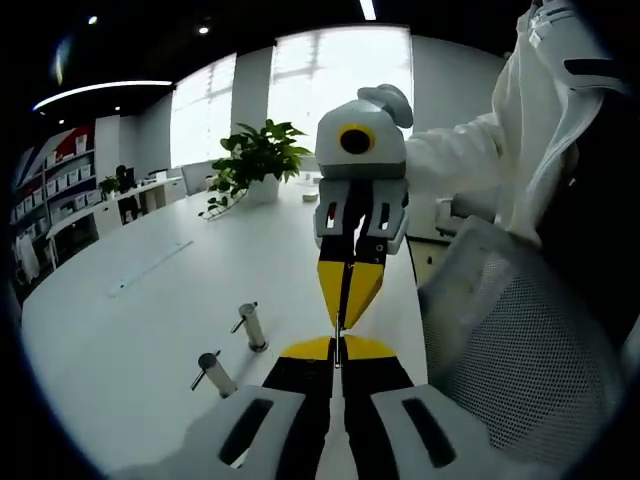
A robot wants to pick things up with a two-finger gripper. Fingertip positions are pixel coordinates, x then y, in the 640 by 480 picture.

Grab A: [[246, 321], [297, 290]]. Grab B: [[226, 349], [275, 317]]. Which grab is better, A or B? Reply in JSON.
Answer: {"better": "B", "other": "finger_hits_object"}

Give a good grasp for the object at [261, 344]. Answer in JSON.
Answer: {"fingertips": [[235, 316], [269, 340]]}

